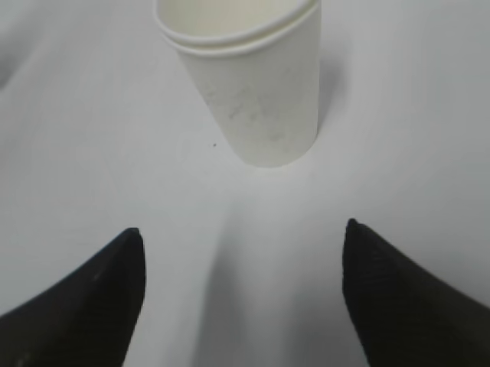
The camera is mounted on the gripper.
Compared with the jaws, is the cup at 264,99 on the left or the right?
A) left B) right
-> B
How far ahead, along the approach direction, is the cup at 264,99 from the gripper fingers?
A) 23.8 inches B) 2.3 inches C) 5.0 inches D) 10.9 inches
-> B
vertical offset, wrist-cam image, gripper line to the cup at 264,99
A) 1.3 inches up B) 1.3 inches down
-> A
